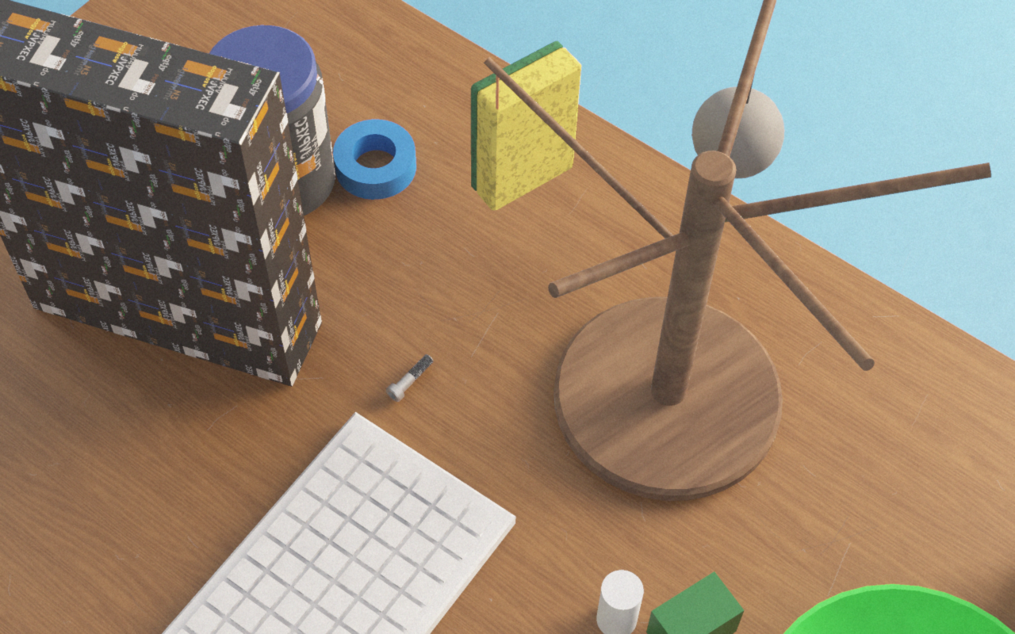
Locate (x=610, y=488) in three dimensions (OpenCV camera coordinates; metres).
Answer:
(0.067, 0.112, 1.010)

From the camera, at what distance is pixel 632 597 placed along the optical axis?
0.919 meters

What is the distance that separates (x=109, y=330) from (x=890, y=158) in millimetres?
1201

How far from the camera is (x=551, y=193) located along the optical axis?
1.137 meters

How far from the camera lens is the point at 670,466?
1003 mm

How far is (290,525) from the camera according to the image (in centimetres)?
97.5

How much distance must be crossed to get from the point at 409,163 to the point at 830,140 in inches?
39.09

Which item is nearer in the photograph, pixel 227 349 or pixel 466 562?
pixel 466 562

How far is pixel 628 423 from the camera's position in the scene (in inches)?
40.15

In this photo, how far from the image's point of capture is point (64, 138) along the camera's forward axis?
879mm

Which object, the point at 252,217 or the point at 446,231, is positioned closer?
the point at 252,217

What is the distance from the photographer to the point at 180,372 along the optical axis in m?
1.052

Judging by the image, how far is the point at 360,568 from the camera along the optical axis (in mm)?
959

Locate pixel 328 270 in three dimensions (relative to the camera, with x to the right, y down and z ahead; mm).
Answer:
(-127, -33, 1099)

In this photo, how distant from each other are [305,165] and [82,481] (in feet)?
0.857

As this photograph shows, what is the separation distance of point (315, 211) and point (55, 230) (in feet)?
0.695

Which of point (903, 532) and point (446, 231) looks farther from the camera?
point (446, 231)
